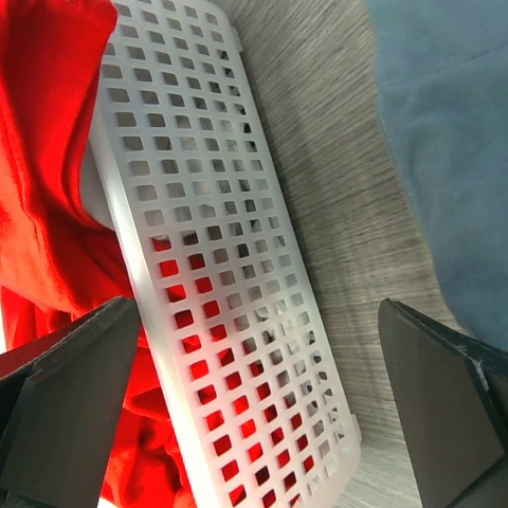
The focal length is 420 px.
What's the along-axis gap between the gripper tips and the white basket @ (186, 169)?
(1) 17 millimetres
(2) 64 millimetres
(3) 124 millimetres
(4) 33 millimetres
(2) 64 millimetres
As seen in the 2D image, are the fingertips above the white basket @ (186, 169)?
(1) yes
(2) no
(2) no
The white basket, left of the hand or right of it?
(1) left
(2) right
(1) left
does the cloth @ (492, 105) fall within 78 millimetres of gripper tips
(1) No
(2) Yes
(1) No
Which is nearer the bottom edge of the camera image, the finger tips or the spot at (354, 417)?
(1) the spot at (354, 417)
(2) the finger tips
(1) the spot at (354, 417)
